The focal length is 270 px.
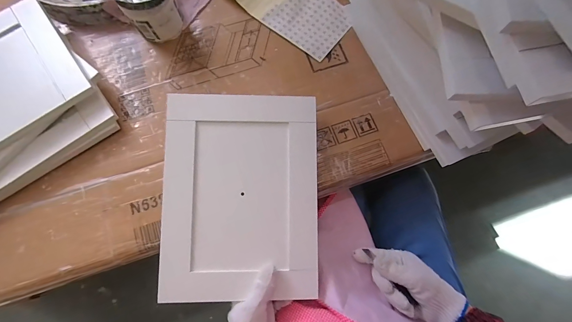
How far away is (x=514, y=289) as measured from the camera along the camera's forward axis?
1103 millimetres

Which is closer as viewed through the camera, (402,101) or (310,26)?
(402,101)

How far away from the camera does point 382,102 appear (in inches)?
17.39

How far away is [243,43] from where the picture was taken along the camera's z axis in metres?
0.464

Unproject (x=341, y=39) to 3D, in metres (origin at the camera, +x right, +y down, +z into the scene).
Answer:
(0.096, -0.212, 0.472)

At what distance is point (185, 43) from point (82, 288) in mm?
1117

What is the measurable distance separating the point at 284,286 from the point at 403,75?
34.9 cm

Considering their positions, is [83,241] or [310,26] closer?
[83,241]

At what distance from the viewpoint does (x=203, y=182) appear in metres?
0.387

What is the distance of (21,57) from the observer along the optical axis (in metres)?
0.416

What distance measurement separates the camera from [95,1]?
45.0cm

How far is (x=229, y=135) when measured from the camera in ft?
1.301

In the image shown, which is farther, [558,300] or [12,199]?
[558,300]

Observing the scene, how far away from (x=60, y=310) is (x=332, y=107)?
128.1cm

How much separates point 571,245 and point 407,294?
1346 millimetres

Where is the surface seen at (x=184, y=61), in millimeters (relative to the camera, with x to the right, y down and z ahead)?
(-171, -168, 455)

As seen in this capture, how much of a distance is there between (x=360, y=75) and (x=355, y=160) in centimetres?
15.0

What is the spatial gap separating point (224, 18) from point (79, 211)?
38.3 cm

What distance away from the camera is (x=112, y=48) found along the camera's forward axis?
459 mm

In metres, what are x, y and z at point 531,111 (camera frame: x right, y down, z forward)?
(0.232, -0.047, 0.256)

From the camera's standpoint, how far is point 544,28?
0.196 metres
